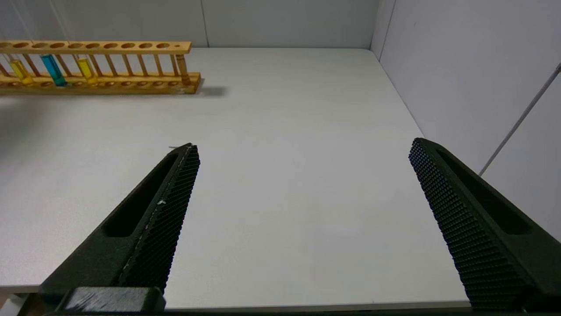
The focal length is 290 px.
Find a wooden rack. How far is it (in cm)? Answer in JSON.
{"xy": [135, 82], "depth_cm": 55.0}
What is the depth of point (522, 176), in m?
0.315
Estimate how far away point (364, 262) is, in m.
0.295
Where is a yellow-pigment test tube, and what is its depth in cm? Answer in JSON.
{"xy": [84, 65], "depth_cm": 55.2}
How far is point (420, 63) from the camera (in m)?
0.529
